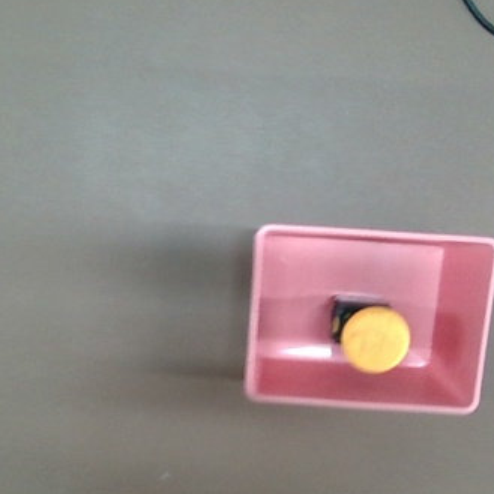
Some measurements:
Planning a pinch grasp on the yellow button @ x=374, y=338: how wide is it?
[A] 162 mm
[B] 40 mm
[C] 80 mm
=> B
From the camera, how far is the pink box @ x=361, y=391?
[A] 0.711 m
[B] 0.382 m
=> B
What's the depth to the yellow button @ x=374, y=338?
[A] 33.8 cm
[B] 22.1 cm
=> A
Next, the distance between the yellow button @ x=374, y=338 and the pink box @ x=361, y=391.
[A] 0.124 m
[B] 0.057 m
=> B
